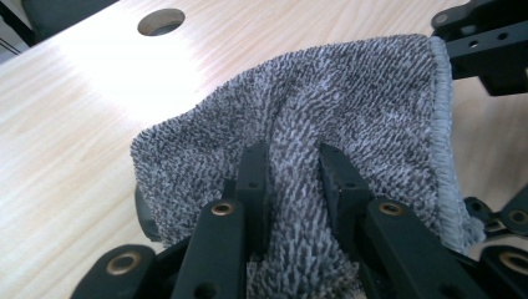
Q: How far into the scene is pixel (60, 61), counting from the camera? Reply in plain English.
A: Roughly 10.0 inches.
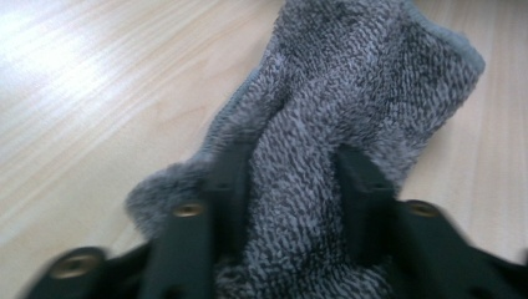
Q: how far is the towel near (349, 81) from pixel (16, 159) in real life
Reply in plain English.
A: Looks like 5.8 inches.
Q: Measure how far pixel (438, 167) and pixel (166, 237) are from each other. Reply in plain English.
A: About 5.0 inches, straight-line.
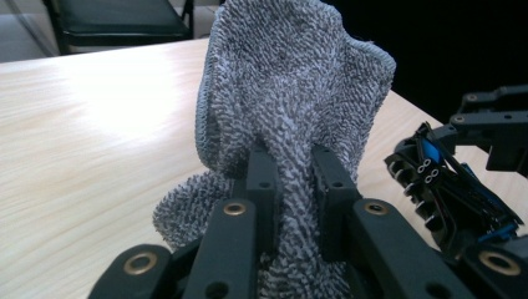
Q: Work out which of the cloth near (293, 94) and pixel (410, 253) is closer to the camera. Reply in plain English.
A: The closer one is pixel (410, 253).
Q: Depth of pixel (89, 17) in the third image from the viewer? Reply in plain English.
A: Its depth is about 34.0 inches.
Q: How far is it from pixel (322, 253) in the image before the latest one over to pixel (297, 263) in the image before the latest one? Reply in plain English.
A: It's about 0.3 inches.
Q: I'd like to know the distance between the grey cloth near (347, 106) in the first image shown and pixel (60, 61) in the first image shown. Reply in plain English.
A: roughly 11.0 inches
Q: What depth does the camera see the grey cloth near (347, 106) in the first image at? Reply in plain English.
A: Maybe 4.2 inches.
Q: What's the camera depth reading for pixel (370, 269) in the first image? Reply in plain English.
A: That's 2.6 inches.
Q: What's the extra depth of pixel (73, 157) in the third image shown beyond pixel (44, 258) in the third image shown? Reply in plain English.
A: 2.2 inches, approximately.
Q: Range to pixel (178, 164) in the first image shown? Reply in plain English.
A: Looks like 4.7 inches.
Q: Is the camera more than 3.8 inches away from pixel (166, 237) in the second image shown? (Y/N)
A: N
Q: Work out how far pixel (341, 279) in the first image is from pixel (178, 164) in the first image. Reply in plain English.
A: I get 3.1 inches.
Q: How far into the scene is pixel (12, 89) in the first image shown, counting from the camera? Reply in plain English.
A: About 9.4 inches.
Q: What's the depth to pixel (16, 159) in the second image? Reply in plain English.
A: Approximately 4.7 inches.
